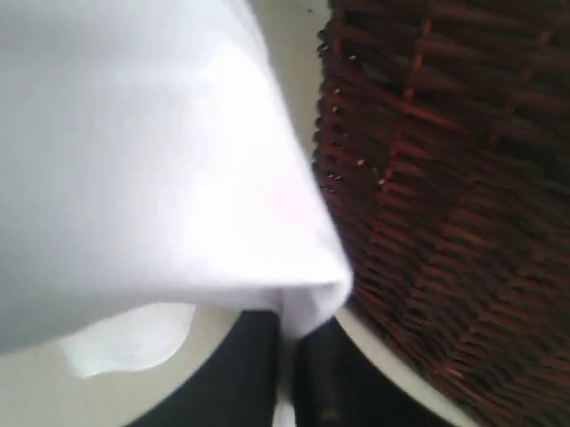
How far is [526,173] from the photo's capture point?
0.590ft

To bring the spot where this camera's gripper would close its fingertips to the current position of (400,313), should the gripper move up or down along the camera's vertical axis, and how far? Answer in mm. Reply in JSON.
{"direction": "down", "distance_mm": 51}

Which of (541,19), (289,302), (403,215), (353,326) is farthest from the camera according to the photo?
(353,326)

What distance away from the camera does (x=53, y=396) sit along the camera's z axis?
31.6 cm

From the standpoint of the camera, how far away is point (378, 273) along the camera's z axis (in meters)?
0.312

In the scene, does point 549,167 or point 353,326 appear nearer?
point 549,167

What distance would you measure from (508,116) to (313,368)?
14.2cm

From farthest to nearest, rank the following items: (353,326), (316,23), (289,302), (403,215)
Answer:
(316,23) > (353,326) > (403,215) > (289,302)

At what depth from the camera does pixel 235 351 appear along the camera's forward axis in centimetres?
8.3

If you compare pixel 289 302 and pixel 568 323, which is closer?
pixel 289 302

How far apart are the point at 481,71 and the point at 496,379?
19.2 cm

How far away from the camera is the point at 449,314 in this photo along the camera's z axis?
0.267 metres

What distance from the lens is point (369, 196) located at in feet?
0.897

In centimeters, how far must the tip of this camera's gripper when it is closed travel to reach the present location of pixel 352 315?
25.5

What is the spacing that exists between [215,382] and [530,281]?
7.12 inches

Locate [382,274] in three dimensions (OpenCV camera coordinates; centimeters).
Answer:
(6.9, 5.5, 30.8)

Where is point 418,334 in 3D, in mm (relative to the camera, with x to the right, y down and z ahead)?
(94, 97, 308)

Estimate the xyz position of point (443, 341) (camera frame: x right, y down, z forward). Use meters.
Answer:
(0.104, 0.094, 0.287)

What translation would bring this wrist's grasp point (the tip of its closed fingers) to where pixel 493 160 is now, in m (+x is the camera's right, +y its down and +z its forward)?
(0.091, -0.047, 0.070)

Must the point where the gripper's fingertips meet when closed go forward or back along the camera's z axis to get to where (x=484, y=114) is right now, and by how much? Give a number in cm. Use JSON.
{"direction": "forward", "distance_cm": 6.3}

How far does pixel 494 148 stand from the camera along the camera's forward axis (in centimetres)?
18.7

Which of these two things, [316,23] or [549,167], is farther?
[316,23]

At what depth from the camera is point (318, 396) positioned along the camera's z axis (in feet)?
0.228

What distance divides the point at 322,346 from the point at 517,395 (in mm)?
238

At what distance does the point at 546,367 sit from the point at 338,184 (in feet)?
0.502

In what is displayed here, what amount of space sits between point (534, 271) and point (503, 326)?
0.166 feet

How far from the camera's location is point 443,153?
21.0cm
